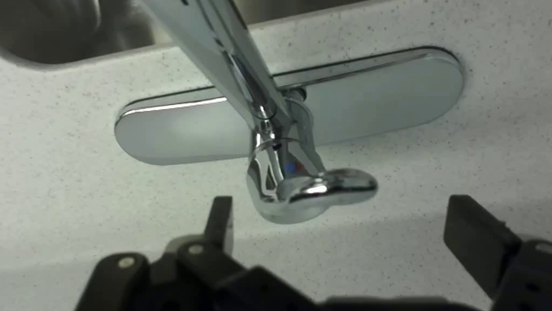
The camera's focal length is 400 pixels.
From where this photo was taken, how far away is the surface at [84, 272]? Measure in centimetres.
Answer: Around 39.8 centimetres.
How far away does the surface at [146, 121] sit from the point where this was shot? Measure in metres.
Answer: About 0.293 metres.
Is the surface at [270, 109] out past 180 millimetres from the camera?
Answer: Yes
